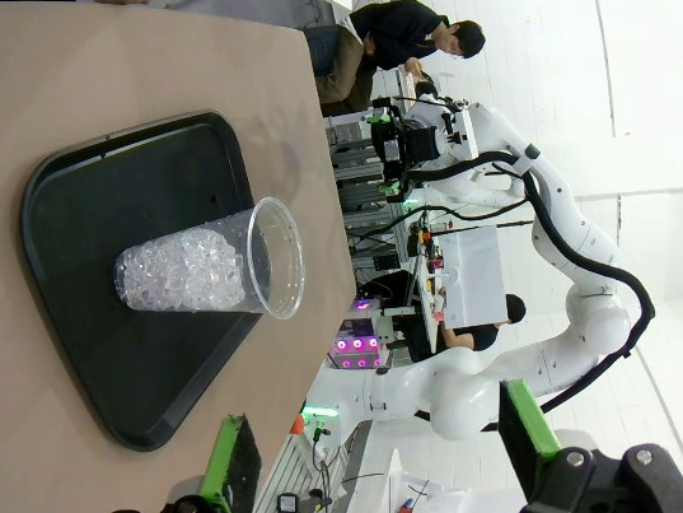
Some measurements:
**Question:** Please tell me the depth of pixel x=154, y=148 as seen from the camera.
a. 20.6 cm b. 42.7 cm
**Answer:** b.

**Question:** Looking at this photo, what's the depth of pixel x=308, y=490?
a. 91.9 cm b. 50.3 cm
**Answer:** a.

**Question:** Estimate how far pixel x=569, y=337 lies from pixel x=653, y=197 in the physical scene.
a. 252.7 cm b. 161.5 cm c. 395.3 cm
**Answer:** c.

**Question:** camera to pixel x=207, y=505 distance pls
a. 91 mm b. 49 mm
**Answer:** a.

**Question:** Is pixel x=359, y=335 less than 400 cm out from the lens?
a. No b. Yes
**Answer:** b.

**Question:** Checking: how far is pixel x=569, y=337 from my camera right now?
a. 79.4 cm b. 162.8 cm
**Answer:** a.

